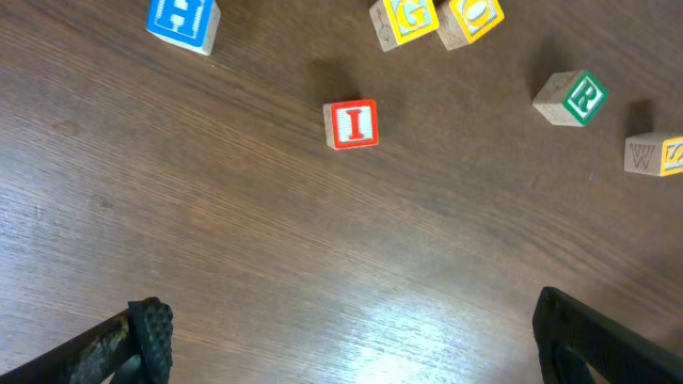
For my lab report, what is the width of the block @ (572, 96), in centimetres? roughly 4.2 centimetres
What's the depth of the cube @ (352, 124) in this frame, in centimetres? Roughly 22.3 centimetres.
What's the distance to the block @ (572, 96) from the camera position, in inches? Close to 9.9 inches.
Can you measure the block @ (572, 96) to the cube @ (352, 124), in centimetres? Straight line: 16.6 centimetres.
